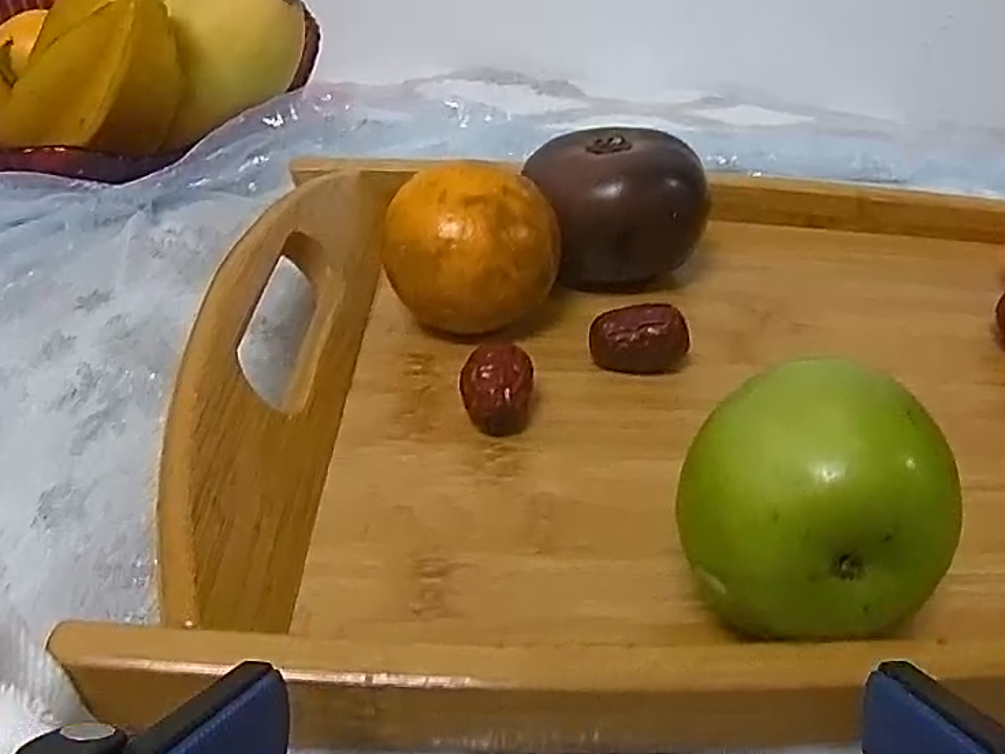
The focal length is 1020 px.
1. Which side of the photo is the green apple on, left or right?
right
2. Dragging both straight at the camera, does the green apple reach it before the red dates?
yes
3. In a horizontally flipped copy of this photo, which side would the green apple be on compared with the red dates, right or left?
left
